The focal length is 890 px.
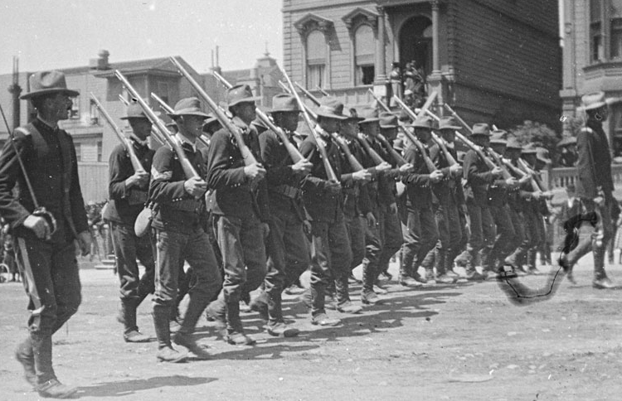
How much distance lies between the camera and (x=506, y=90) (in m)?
12.9

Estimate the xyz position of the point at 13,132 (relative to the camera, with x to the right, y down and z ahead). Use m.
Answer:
(-1.97, -0.45, 5.82)

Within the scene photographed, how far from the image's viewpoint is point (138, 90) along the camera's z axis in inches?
328

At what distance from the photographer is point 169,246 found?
7.12 m

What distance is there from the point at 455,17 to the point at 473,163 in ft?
7.35

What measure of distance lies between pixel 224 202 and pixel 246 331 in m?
1.74

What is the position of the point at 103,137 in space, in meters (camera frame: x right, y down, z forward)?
(-2.04, -0.62, 8.69)

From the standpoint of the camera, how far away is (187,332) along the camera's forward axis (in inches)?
287

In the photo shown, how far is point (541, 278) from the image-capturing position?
1267cm

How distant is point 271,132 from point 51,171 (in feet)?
10.0

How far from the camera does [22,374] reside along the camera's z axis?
6.50 meters

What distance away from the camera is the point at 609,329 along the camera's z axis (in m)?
7.83

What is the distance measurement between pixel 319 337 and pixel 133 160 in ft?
7.82

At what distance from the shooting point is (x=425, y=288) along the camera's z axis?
39.8ft

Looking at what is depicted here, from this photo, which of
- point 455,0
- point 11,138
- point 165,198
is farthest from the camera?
point 455,0

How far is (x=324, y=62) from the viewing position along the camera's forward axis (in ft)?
39.5

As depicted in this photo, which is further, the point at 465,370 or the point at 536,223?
the point at 536,223

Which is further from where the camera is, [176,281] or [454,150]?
[454,150]

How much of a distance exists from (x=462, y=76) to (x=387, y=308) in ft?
15.5

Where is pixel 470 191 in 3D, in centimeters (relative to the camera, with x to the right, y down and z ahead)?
(232, -13, 1305)

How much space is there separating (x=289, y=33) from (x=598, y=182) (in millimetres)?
3855

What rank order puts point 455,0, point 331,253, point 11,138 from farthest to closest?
point 455,0 > point 331,253 > point 11,138
